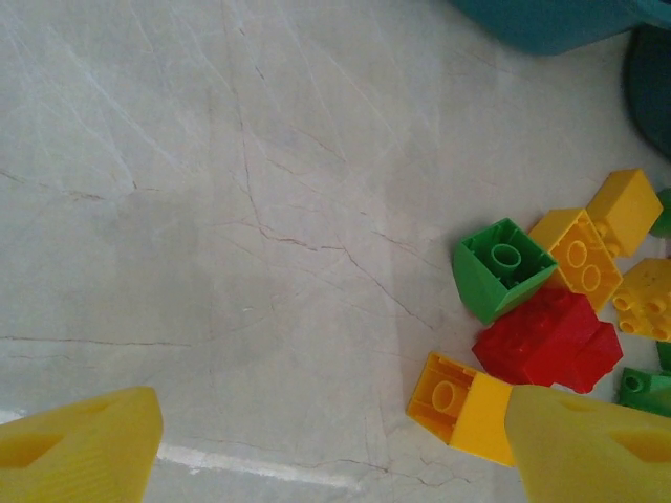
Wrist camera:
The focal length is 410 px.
Question: Is it wrong to say that the yellow lego seen at <457, 402> sits left of the yellow brick seen at <625, 209> from the camera's point of view?
Answer: no

Question: If a bug swapped left and right in a detector, which object would it wrongly call the right one, the yellow brick seen at <625, 209> or the yellow lego seen at <457, 402>?
Answer: the yellow lego

Question: Ranking the objects by how close they appear to the image's bottom edge, closest first, does the yellow lego seen at <457, 402> rank above the yellow brick seen at <625, 209>?
Answer: yes

